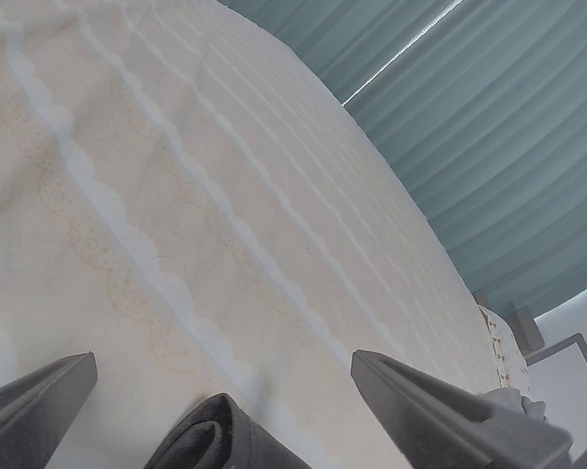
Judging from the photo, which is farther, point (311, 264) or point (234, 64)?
point (234, 64)

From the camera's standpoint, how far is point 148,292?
113 millimetres

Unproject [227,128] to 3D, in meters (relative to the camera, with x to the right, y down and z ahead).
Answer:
(-0.059, -0.099, 0.246)

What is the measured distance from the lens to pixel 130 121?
0.153 meters

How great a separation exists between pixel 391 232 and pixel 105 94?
48.6 centimetres

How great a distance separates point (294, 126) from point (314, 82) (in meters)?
0.636

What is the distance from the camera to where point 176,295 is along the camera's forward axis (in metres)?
0.124

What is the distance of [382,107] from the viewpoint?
4.517 feet

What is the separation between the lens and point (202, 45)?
1.071 feet

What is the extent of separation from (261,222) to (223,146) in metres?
0.074

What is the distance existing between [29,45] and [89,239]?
0.153 metres

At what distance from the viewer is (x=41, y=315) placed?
7.2 cm

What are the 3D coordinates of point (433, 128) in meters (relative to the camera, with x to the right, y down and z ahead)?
(0.725, -0.514, 1.339)

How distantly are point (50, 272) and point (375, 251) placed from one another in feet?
1.181

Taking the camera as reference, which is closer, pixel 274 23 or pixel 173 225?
pixel 173 225

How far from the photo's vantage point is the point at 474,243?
4.929ft

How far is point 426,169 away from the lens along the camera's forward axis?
1432 mm

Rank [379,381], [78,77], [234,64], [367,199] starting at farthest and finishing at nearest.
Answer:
1. [367,199]
2. [234,64]
3. [78,77]
4. [379,381]

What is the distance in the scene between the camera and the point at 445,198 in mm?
1456

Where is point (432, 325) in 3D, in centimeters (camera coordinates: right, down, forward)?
(23.0, 14.6, 44.0)

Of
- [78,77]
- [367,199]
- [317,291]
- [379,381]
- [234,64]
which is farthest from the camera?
[367,199]

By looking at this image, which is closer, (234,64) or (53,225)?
(53,225)

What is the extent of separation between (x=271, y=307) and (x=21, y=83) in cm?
20.5
